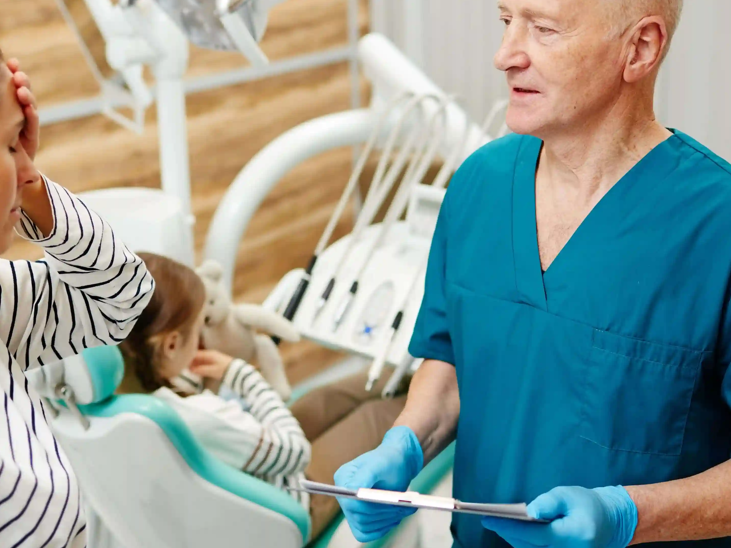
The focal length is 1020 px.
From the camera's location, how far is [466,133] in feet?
8.57

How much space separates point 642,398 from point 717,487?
0.40 feet

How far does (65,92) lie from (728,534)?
2.01m

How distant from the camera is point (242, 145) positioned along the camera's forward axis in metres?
3.27

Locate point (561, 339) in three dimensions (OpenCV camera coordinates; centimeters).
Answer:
(23, 8, 124)

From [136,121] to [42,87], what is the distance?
26 centimetres

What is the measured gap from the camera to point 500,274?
1.30 m

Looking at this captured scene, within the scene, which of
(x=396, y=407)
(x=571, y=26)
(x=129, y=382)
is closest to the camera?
(x=571, y=26)

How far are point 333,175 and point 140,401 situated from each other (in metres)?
2.28

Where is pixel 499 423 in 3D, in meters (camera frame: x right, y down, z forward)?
(0.17, 0.19, 1.30)

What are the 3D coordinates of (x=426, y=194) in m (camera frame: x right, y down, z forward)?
(0.15, -0.20, 2.57)

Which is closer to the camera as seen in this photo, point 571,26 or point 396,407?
point 571,26

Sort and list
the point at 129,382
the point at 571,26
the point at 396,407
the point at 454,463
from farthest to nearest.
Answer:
the point at 396,407, the point at 129,382, the point at 454,463, the point at 571,26

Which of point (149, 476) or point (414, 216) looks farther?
point (414, 216)

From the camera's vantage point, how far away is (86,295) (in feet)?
3.91

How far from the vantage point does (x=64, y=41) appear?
257 cm

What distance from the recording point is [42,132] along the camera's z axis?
2.56 metres

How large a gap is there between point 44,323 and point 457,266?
0.54 m

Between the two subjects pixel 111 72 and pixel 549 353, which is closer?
pixel 549 353

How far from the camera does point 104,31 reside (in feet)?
6.21

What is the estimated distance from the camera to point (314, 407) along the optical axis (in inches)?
92.6

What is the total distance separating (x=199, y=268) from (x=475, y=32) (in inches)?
63.5

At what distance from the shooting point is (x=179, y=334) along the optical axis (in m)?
1.87
